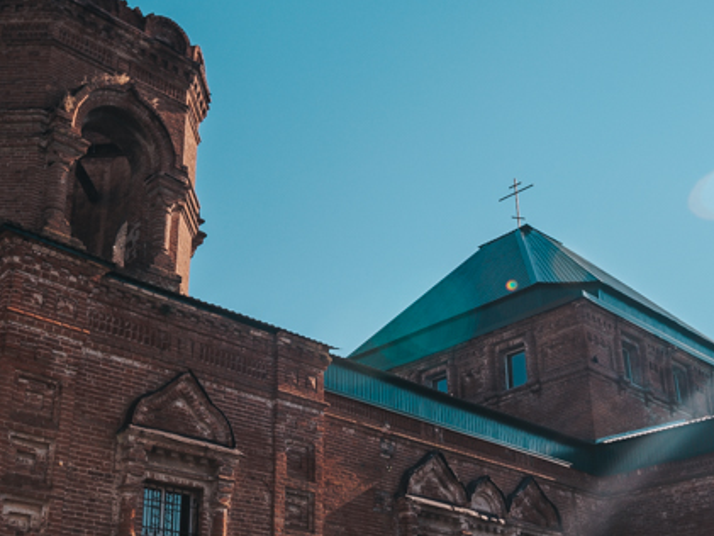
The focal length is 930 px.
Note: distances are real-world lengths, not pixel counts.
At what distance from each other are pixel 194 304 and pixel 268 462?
2.52 metres

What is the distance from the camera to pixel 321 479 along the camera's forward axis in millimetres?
13908

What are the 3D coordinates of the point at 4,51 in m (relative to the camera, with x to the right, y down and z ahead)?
(-5.63, -3.39, 14.84)

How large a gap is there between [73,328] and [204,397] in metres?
2.12

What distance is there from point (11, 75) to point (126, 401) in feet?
19.6

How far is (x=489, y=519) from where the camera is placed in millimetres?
16487

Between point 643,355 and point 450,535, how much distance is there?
10994 mm

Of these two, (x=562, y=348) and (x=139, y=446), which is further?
(x=562, y=348)

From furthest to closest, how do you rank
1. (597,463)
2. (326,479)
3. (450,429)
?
(597,463) → (450,429) → (326,479)

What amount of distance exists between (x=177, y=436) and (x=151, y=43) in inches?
285

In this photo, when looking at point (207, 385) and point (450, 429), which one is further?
point (450, 429)

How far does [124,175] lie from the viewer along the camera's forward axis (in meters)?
16.3

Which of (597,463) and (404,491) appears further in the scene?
(597,463)

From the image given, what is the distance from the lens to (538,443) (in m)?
18.7

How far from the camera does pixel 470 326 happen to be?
25270 millimetres

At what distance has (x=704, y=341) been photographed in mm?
27559

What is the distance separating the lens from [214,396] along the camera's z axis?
513 inches

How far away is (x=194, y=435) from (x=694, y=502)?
11.0m

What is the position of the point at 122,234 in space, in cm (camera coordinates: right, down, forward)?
(-394, -52, 1545)

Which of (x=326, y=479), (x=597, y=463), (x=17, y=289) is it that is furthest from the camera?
(x=597, y=463)

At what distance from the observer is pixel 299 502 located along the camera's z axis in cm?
1329

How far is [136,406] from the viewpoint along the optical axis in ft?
39.0

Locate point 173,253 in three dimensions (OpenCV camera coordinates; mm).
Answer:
(-3001, -196, 15042)
